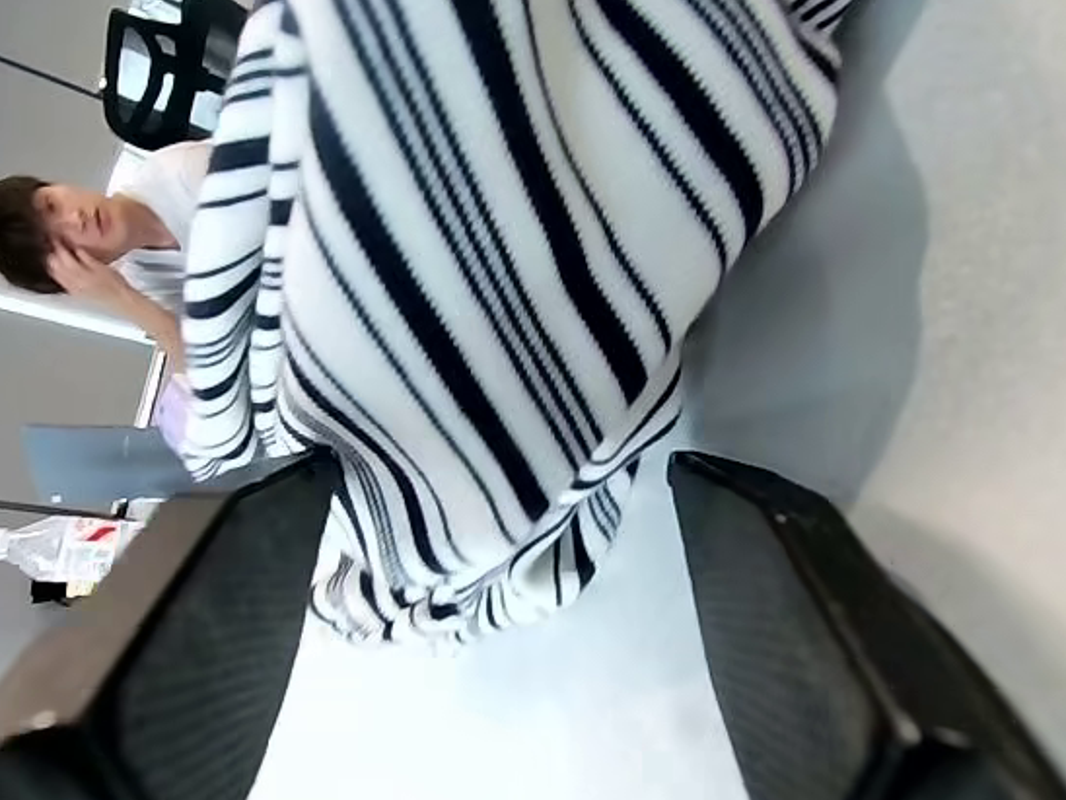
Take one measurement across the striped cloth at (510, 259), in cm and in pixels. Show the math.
Actual span ≈ 8.2 cm
Edges: (209, 175), (697, 312)
Span in pixels = sqrt((697 - 209)^2 + (312 - 175)^2) = 507 px
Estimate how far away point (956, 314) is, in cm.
7.8
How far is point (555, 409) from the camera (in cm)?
8.5
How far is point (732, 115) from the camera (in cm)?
7.8
